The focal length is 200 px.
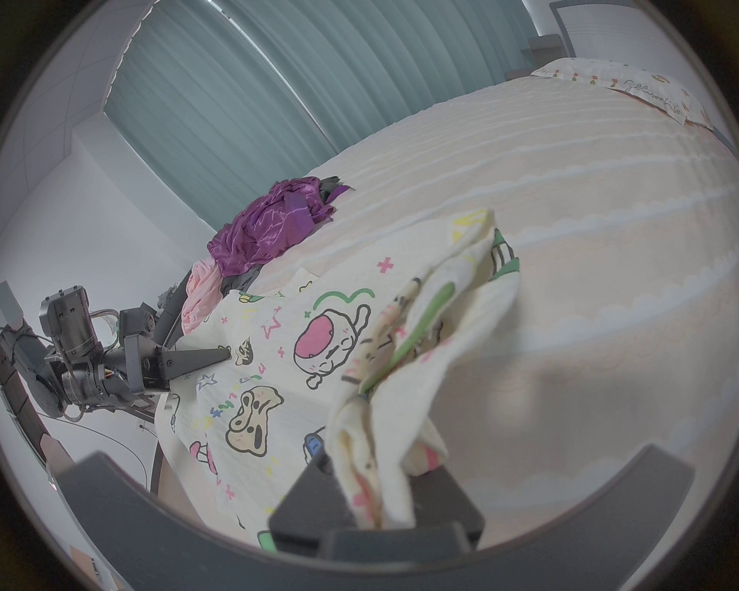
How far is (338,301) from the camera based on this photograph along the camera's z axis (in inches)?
5.45

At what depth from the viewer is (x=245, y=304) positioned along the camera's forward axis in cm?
24.3

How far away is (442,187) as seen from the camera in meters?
0.219

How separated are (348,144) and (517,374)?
158.4 cm

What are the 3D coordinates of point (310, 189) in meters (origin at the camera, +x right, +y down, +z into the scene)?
(-0.127, -0.232, 0.393)

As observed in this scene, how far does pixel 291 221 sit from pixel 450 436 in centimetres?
37.0

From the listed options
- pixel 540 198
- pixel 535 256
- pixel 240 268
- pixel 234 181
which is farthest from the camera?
pixel 234 181

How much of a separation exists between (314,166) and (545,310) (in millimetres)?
1664

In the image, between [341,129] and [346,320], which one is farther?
[341,129]

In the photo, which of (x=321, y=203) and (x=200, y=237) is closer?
(x=321, y=203)

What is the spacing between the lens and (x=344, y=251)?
0.249 meters

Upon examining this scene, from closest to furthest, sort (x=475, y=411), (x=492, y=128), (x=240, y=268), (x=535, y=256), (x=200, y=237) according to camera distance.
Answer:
(x=475, y=411) → (x=535, y=256) → (x=492, y=128) → (x=240, y=268) → (x=200, y=237)

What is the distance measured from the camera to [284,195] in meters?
0.363

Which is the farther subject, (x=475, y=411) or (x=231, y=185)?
(x=231, y=185)

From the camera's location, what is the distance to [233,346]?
0.753 ft

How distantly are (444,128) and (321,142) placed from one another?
1.168 metres

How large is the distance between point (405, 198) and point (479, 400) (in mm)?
245

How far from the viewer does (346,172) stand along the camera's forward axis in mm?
542

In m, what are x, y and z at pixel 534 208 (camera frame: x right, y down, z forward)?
(0.140, -0.075, 0.131)

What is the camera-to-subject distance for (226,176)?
1.358 m

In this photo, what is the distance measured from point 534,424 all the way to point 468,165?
11.25 inches

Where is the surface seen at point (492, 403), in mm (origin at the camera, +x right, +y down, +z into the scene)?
(61, 53, 82)

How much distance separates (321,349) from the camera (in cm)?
14.0
